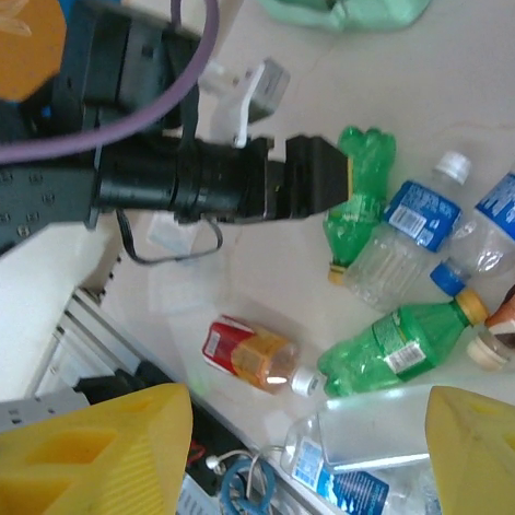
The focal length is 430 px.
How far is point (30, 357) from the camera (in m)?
0.692
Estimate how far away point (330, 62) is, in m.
0.549
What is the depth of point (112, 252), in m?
0.719
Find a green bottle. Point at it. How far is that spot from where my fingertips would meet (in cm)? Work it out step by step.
Where the fingertips would meet: pixel (309, 406), depth ~ 9.4 cm
Green bottle: pixel (404, 346), depth ~ 36.7 cm
Forward = object depth - fingertip depth = 36.7 - 9.4 = 27.3 cm
Right of the fingertips ~ 8.5 cm
Down from the fingertips ~ 4.6 cm
Straight-line distance = sqrt(forward**2 + right**2 + down**2) = sqrt(27.3**2 + 8.5**2 + 4.6**2) = 29.0 cm
